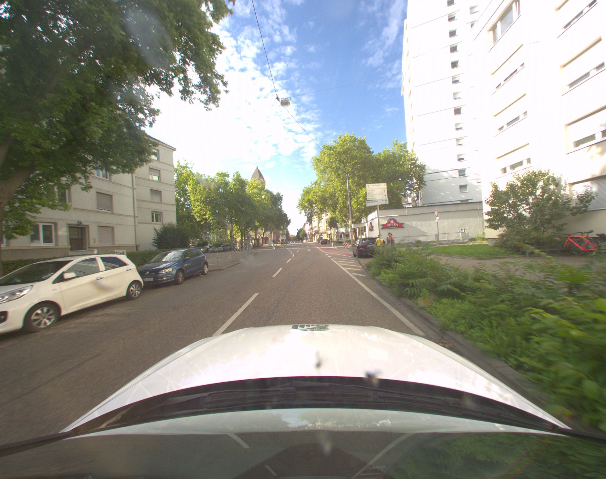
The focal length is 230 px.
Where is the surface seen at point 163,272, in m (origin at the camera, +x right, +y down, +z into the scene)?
(-5.56, 1.30, 8.74)

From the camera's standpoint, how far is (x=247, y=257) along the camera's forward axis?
22.4 metres

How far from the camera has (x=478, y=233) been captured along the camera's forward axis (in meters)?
25.8

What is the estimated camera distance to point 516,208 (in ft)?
37.6

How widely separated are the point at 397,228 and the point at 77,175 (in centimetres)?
2658

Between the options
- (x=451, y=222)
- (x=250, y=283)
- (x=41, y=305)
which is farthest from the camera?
(x=451, y=222)

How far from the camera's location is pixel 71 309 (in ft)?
17.0

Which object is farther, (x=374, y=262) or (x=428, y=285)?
(x=374, y=262)

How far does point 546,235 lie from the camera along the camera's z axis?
10.4m

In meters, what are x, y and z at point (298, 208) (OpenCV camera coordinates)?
(-1.69, -5.89, 46.28)

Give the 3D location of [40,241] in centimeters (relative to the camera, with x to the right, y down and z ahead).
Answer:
(-1865, 24, 1582)

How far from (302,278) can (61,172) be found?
400 inches

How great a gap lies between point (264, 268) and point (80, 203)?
1787 centimetres

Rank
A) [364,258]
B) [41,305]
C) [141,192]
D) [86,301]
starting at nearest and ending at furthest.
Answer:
[41,305] < [86,301] < [364,258] < [141,192]

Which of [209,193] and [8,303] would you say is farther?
[209,193]

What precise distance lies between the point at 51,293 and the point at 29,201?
6987 mm

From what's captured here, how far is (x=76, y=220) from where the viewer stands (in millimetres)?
18153

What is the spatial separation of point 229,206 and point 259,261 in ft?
106

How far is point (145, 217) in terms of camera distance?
30.6 metres

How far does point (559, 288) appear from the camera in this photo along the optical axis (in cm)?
261

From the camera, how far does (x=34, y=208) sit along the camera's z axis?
8977 mm

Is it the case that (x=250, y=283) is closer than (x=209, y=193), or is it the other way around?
(x=250, y=283)

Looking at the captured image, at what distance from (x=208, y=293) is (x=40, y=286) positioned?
342cm
